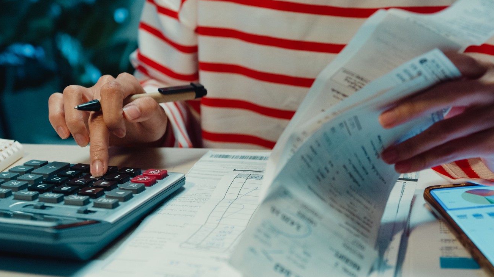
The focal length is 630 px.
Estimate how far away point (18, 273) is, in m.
0.408
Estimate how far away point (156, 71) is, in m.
0.792
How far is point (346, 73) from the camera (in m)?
0.368
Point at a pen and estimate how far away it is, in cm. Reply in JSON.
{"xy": [156, 96], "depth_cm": 60.8}
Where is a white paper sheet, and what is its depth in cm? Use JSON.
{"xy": [158, 236], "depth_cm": 44.0}
